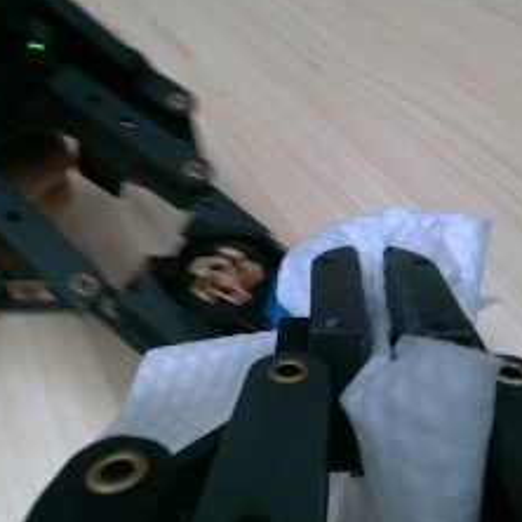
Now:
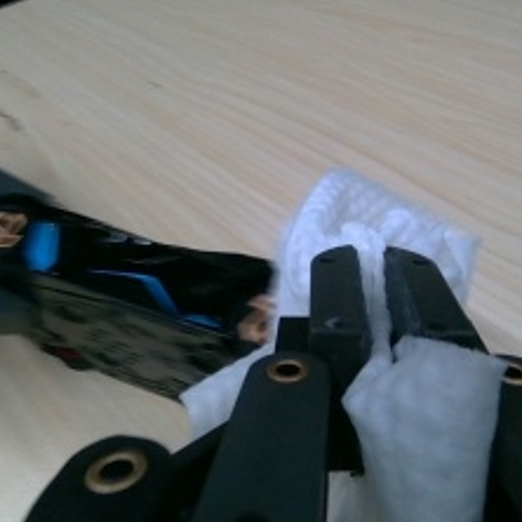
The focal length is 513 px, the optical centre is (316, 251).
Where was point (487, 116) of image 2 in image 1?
out of view
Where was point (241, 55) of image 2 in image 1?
[405, 48]
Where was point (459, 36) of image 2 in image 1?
out of view
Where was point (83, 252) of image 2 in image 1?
moved
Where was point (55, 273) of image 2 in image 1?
moved
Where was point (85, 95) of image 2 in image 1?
[241, 64]
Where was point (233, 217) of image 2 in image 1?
hidden
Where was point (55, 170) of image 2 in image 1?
[211, 146]
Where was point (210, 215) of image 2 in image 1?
hidden
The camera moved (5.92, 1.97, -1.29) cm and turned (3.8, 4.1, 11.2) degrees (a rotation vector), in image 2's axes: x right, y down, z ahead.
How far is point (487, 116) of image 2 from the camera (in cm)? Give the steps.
Same point in image 1: out of view, so can't triangulate
Depth: about 27.4 cm
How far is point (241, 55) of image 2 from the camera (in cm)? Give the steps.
Same point in image 1: (405, 48)
Lens distortion: small
Corrected for the turn = (405, 48) rotated by (-3.8, -4.1, -11.2) degrees = (330, 78)
Parallax in x = 330 - 241 = 89 px
Pixels from centre = 330 - 316 = 14 px
Depth = (focal length * move right - pixels from centre * move ahead) / parallax = (513 * 5.92 - 14 * (-1.29)) / 89 = (3036.96 - (-18.06)) / 89 = 3055.02 / 89 = 34.3 cm
